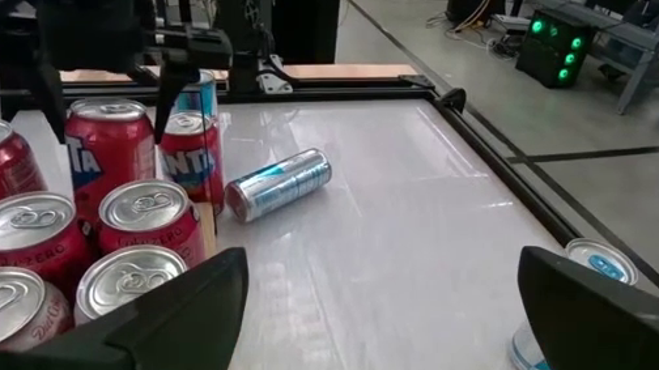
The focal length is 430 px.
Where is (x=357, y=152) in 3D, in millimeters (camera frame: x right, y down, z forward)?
(45, -51, 675)

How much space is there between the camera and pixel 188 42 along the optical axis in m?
0.325

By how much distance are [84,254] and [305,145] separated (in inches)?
17.47

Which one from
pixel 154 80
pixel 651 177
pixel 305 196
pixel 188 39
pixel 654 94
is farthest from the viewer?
pixel 654 94

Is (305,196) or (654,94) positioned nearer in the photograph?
(305,196)

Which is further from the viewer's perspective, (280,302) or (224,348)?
(280,302)

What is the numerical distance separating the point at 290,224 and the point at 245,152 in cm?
17.6

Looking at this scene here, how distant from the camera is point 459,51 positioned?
407.0 centimetres

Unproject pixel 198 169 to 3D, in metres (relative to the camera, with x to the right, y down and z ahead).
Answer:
(-0.141, -0.017, 0.462)

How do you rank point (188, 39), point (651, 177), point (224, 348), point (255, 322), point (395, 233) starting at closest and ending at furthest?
point (224, 348)
point (188, 39)
point (255, 322)
point (395, 233)
point (651, 177)

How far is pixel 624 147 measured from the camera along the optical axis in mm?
2758

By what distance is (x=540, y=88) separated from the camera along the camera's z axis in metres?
3.496

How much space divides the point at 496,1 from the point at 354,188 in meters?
4.873

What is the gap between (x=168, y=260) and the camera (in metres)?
0.239

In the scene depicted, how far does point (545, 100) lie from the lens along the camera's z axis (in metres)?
3.297

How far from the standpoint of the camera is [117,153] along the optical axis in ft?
1.123

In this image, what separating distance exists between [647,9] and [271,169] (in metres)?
3.840

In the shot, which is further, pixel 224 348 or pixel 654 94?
pixel 654 94

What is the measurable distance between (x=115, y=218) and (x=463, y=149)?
1.888ft

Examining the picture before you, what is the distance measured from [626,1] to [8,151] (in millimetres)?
4119

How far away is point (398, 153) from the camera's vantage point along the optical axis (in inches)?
26.99

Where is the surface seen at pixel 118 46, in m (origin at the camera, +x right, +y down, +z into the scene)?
(-0.137, -0.090, 0.283)

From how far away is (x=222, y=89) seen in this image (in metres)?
0.801
